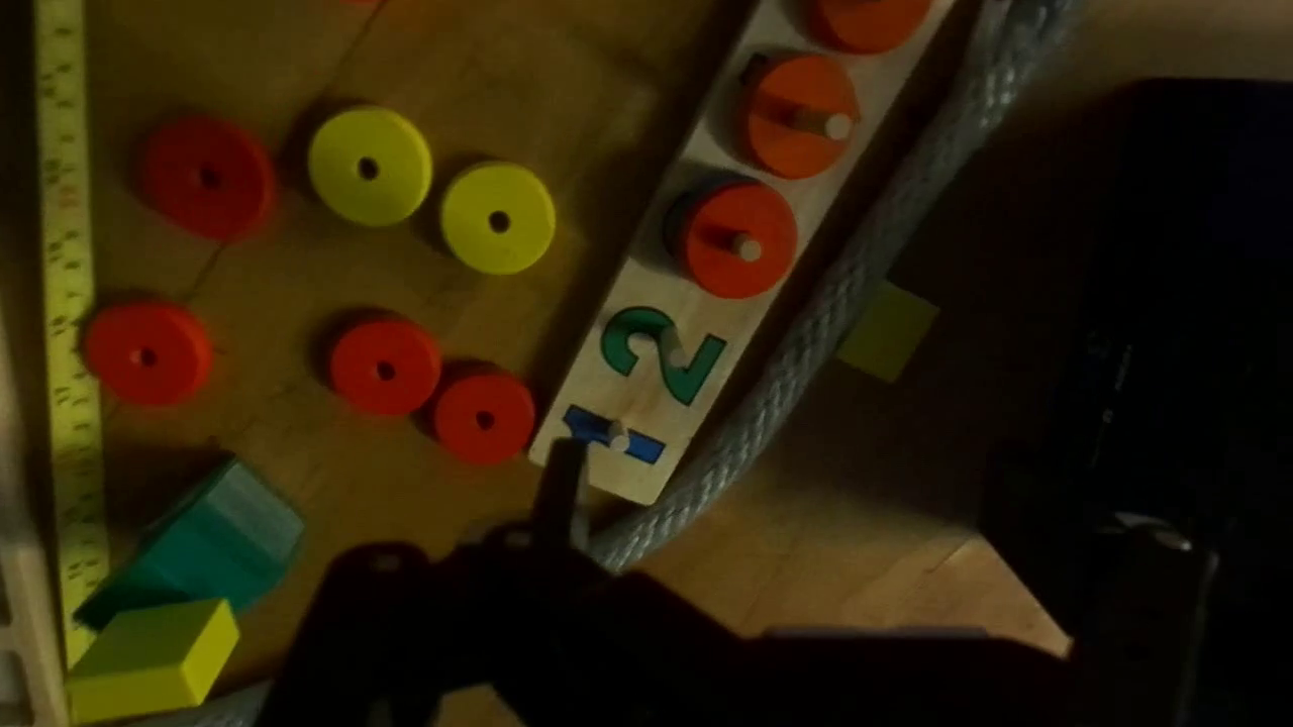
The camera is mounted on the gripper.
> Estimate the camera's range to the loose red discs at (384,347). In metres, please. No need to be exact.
Looks like 0.25 metres.
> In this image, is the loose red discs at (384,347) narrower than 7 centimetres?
Yes.
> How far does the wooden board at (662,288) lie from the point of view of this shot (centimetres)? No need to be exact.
The wooden board at (662,288) sits about 25 centimetres away.
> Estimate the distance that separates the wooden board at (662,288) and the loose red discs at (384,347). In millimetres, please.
The distance is about 97 millimetres.
